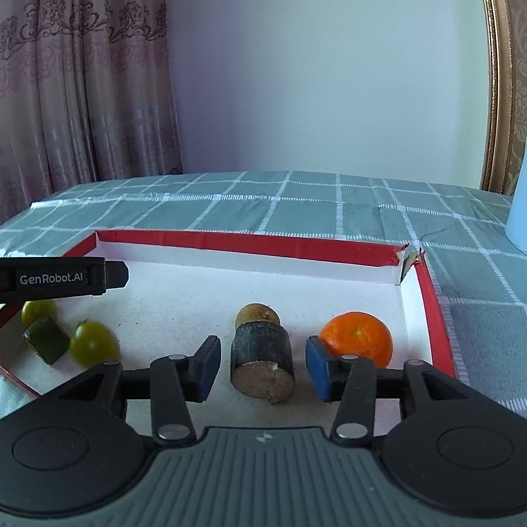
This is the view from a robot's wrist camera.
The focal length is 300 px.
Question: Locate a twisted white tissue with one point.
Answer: no twisted white tissue in this image

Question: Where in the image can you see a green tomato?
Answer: 95,343

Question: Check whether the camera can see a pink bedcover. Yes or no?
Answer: no

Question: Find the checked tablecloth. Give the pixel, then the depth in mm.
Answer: 307,203, 417 mm

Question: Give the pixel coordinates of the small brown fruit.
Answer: 253,314

